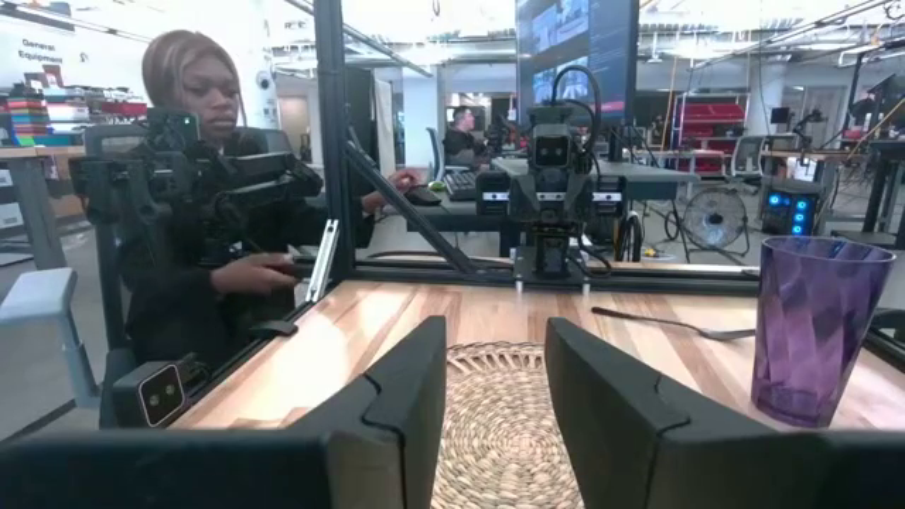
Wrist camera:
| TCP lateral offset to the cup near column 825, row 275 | right by 28 centimetres |
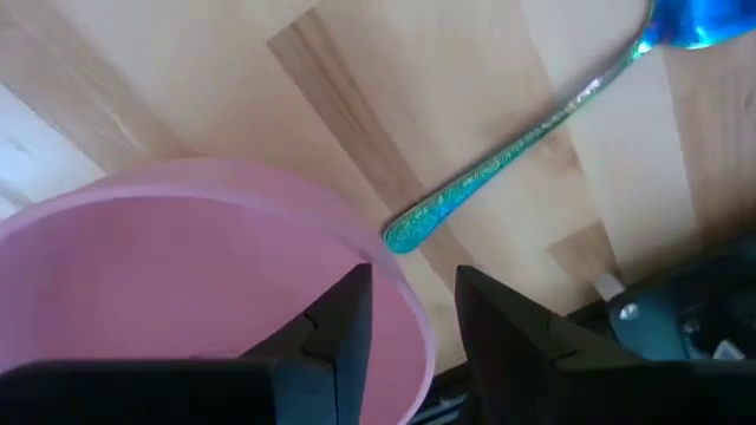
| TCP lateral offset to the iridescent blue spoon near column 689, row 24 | right by 11 centimetres |
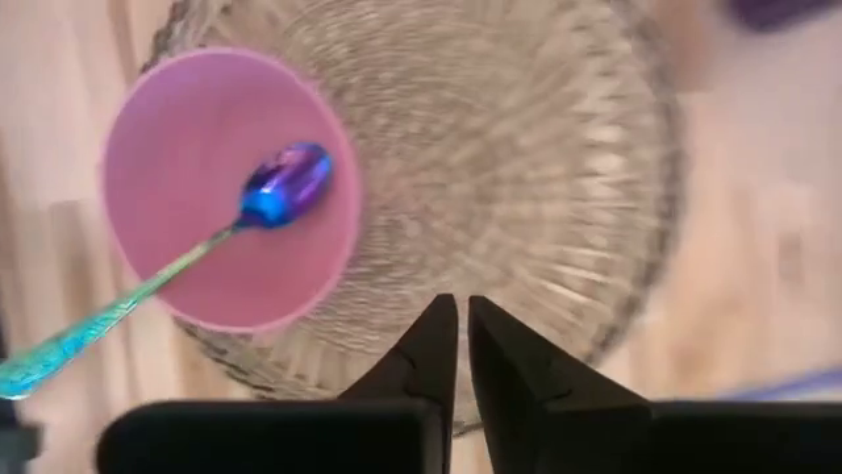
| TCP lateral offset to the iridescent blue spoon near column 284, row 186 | left by 10 centimetres |
